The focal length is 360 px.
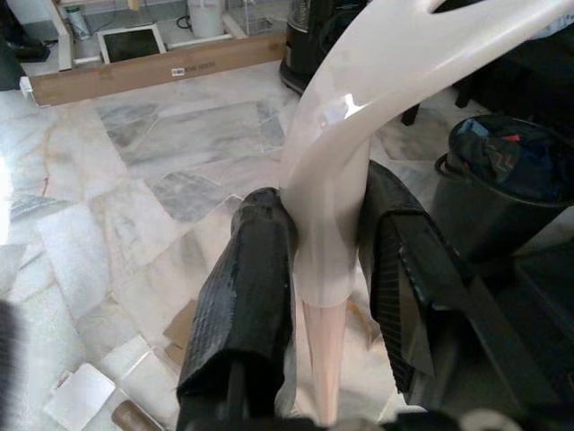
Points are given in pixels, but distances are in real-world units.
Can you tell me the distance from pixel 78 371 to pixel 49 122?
3.274 ft

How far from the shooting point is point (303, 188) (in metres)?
0.079

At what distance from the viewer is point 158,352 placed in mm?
804

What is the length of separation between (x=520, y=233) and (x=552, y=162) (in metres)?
0.175

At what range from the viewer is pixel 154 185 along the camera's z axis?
1145 mm

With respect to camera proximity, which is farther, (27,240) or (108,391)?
(27,240)

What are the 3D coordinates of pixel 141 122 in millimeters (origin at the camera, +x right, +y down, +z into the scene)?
(-549, -330, 1360)

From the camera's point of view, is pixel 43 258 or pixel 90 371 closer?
pixel 90 371

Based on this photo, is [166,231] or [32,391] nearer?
[32,391]

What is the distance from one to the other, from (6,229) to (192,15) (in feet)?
4.093

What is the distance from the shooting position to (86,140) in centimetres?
129.3

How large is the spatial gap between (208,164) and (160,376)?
670 mm

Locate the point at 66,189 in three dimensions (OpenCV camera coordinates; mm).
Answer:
(-692, -67, 1133)

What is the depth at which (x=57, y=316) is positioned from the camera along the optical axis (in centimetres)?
86.1

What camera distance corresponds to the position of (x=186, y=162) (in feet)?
3.996

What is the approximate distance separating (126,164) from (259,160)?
44.3cm

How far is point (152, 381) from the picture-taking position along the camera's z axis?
2.508 feet

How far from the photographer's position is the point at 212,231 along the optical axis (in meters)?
1.025

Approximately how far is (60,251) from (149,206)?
0.259 meters

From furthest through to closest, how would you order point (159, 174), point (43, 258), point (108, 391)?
point (159, 174) > point (43, 258) > point (108, 391)

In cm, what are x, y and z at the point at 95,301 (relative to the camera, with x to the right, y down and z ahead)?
(-47.1, 22.2, 88.6)

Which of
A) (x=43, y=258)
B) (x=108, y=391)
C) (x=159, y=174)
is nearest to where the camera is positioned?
(x=108, y=391)

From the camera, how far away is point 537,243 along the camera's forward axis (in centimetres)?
101.9
